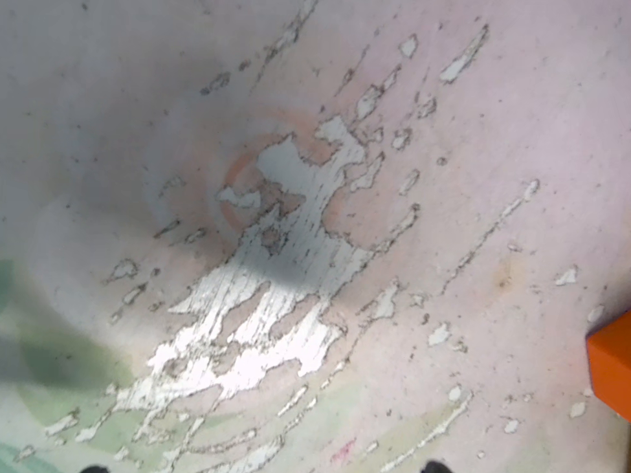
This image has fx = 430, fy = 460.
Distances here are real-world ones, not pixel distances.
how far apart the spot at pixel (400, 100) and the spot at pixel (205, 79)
4.8 cm.
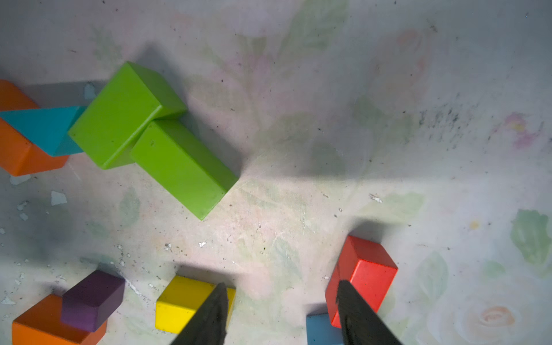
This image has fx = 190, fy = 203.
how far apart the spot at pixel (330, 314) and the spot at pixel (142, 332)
19.5 cm.
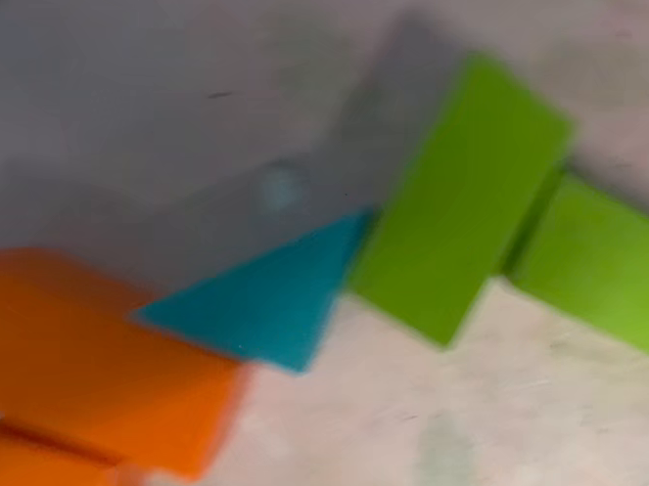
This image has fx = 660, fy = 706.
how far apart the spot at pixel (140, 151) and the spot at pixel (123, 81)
1.6 cm.
